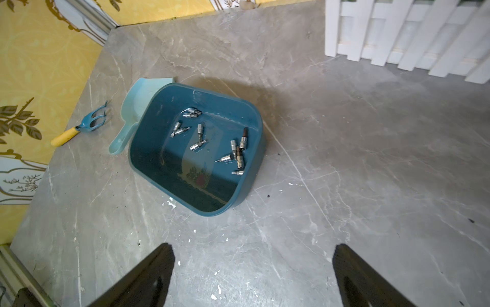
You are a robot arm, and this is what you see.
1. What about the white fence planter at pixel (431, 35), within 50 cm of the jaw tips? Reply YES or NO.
YES
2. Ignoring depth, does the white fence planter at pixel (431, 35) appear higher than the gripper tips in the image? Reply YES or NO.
YES
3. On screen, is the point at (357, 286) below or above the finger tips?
below
